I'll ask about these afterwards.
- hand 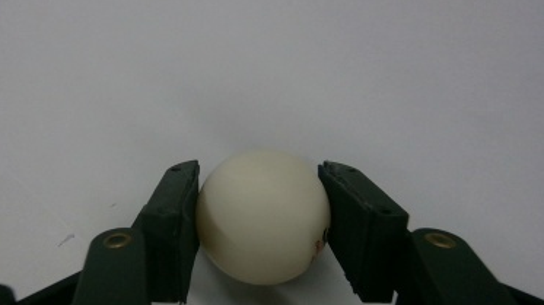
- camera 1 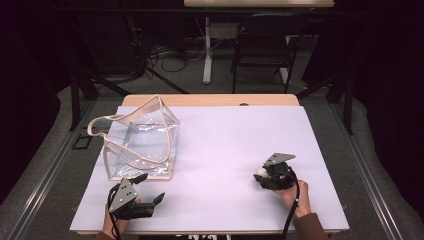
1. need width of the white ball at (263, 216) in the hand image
1.4 in.
